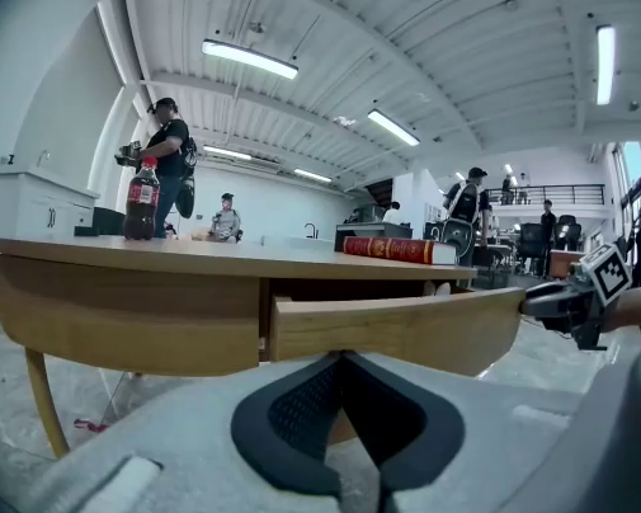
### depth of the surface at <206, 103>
2.83 meters

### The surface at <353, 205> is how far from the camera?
5.97 meters

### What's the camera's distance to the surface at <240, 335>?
0.19 meters

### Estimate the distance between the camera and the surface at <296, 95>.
2.67 meters

